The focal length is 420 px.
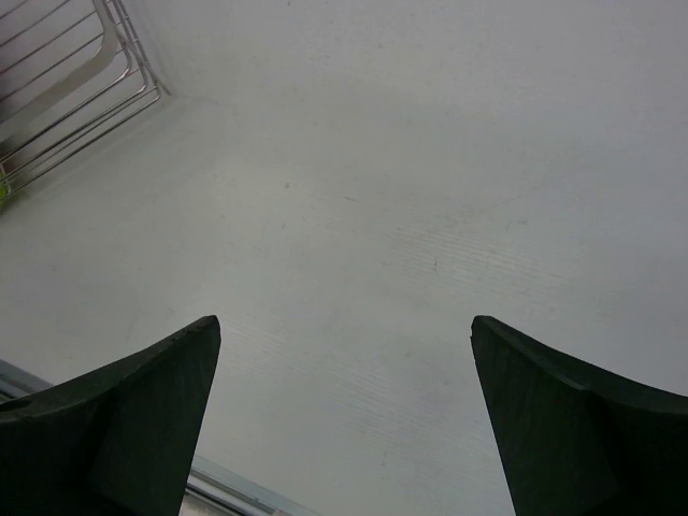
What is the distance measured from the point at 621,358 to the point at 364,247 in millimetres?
223

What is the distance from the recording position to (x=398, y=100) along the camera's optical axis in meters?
0.384

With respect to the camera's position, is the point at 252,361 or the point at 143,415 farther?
the point at 252,361

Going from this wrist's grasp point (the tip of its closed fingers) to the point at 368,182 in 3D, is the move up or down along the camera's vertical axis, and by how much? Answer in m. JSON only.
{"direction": "up", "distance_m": 0.094}

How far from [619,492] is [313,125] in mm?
377

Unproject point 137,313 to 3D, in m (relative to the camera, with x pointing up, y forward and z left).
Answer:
(-0.052, 0.417, 0.211)

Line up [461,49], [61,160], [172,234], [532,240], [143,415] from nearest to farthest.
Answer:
[143,415], [532,240], [461,49], [172,234], [61,160]

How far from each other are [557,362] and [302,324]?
30.1cm

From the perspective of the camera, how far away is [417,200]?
1.219ft

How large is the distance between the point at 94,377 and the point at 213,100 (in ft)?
1.274

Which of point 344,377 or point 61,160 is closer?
point 344,377

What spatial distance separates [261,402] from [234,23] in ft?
1.229

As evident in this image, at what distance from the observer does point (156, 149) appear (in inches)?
16.94

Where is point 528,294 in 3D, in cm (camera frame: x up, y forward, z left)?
(-2.7, 34.6, -14.7)

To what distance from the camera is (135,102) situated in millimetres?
439

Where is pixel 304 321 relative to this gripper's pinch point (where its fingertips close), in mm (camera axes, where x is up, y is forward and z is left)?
(-32, 233, 38)

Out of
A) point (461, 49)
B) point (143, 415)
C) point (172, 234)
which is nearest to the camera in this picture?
point (143, 415)

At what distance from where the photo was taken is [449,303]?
14.09 inches

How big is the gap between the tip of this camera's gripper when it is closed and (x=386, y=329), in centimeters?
22.3

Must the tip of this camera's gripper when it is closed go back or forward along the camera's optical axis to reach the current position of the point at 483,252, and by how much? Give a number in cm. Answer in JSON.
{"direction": "forward", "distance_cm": 20.7}

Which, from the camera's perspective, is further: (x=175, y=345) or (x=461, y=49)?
(x=461, y=49)

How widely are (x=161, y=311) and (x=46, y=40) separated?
13.40 inches

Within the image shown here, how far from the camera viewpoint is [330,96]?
397mm

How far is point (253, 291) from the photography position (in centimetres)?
39.5

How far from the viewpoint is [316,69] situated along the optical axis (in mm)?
403

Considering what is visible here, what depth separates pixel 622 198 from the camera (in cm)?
33.8

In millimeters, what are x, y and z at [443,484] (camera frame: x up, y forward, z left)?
(-184, 345, -77)
